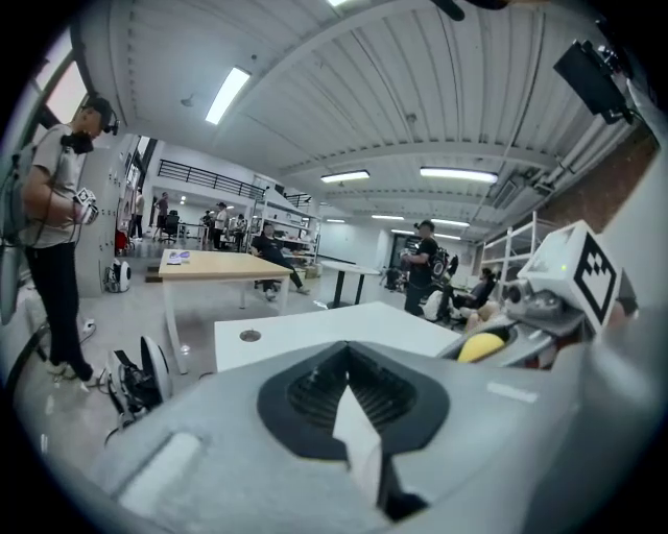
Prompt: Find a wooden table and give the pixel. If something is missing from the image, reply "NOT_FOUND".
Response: x=214, y=266

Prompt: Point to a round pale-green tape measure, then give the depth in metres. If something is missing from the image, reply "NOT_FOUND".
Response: NOT_FOUND

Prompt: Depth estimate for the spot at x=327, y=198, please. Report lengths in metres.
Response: Approximately 4.50 metres.

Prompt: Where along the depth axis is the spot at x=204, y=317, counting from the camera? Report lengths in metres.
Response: Looks like 1.38 metres.

